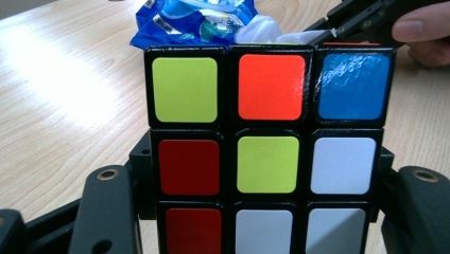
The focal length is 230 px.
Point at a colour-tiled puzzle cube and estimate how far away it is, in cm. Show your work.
Pixel: (267, 111)
Opposite edges: (151, 149), (380, 149)
Size in pixels = 380 - 151 = 229 px
Physical size ≈ 6.7 cm
Distance from the camera = focal length · physical size / size in pixels = 230 · 6.7 / 229 = 6.7 cm
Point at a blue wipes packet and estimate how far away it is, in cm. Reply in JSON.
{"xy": [177, 22], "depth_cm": 25.1}
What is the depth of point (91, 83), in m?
0.239
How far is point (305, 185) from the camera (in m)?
0.068
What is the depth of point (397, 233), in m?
0.065
